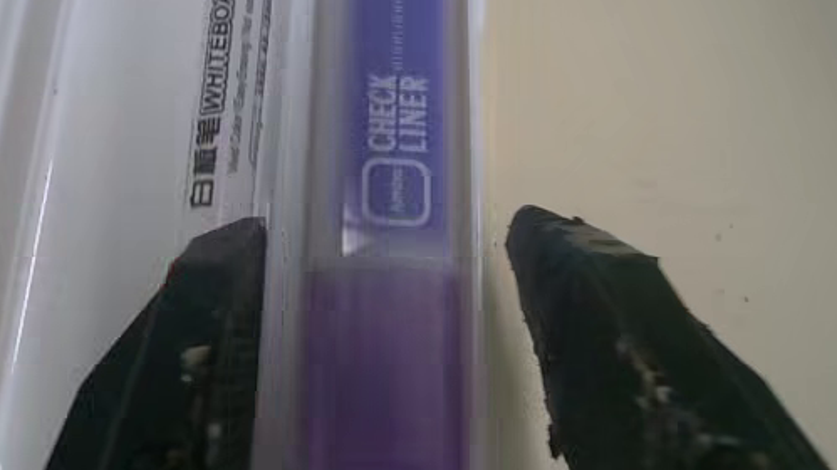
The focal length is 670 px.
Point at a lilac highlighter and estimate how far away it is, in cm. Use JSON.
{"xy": [386, 222], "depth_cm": 10.6}
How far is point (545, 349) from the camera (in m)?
0.097
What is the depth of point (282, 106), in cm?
12.1
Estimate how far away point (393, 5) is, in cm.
11.7
